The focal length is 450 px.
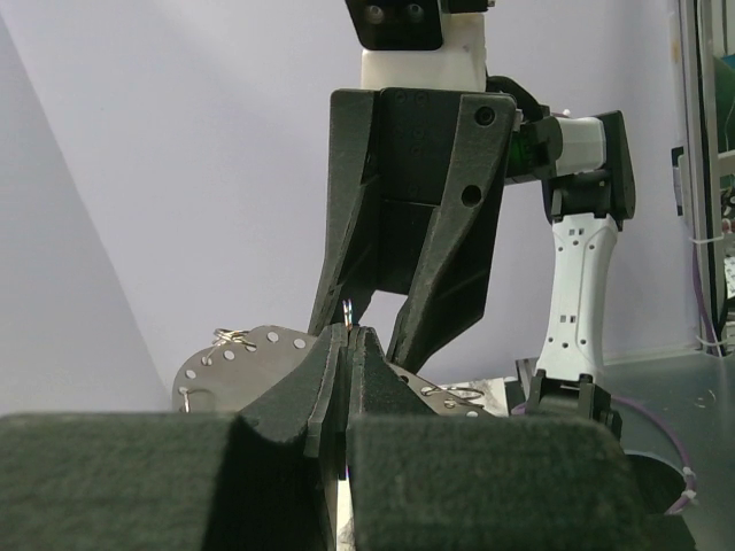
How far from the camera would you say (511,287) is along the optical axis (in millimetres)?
771

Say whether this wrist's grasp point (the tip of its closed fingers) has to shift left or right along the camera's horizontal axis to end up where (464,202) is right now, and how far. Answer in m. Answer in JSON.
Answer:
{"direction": "right", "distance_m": 0.045}

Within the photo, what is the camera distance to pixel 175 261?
0.88 meters

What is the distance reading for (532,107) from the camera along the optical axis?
33.0 centimetres

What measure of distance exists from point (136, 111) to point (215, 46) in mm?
192

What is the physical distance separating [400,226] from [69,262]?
0.82 m

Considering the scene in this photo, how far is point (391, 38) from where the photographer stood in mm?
198

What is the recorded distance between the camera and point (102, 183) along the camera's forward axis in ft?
2.78

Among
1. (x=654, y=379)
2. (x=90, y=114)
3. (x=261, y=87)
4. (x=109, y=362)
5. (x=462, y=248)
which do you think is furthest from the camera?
(x=109, y=362)

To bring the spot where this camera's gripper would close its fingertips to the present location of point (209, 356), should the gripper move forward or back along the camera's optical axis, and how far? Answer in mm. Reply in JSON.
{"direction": "forward", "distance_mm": 19}

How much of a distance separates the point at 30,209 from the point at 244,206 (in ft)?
1.17

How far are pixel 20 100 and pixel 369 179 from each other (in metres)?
0.88

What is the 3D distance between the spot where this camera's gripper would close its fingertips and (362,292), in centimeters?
6.5

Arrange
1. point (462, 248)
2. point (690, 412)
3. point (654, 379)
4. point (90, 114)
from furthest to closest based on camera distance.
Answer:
point (90, 114), point (654, 379), point (690, 412), point (462, 248)

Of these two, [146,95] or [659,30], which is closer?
[659,30]

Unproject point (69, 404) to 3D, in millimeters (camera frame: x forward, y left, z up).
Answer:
(773, 524, -215)

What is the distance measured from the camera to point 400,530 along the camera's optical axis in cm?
2.9

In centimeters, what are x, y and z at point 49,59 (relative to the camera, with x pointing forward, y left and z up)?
(78.2, 56.4, 39.0)

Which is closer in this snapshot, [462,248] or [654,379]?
[462,248]

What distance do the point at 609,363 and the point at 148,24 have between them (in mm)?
943

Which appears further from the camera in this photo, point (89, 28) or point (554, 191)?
point (89, 28)

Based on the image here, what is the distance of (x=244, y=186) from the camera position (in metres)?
0.80

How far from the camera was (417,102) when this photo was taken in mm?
197

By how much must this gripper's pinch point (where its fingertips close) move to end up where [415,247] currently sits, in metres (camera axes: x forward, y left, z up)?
(0.072, -0.028, 0.035)

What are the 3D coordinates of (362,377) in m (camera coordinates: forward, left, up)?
(0.101, 0.002, -0.021)

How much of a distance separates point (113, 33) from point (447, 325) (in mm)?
841

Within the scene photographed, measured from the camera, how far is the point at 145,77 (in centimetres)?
76.1
